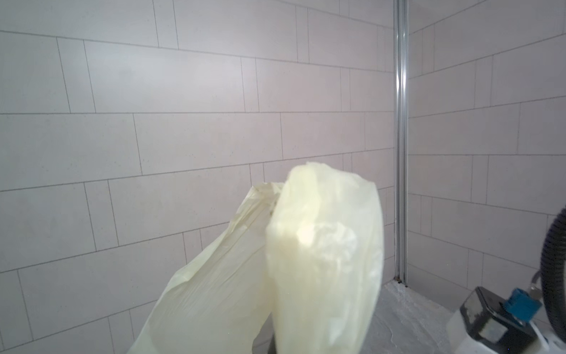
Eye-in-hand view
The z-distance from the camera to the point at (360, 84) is 0.76 metres.
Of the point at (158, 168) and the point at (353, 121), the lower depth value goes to the point at (158, 168).
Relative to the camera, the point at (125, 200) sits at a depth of 0.51 metres.
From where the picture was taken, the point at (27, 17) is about 0.43 metres away.
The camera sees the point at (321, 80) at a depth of 0.70 metres.
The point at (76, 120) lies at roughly 0.47 metres from the camera.
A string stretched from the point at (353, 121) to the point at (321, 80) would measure 0.16 metres.
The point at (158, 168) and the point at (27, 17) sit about 0.31 metres from each other.
